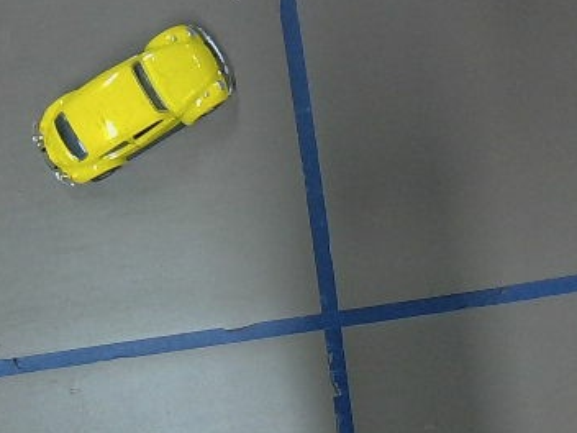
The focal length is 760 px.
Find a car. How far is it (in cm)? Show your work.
Position in the image: (136, 105)
Edges: (47, 160), (219, 51)
Span in the image = √((219 - 47)² + (160 - 51)²) = 204 px
Actual span ≈ 11.1 cm
Depth = focal length × actual span / span in the image = 760 × 11.1 / 204 = 41.4 cm
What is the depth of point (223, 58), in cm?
42.6
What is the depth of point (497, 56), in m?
0.424
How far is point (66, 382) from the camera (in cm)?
45.7
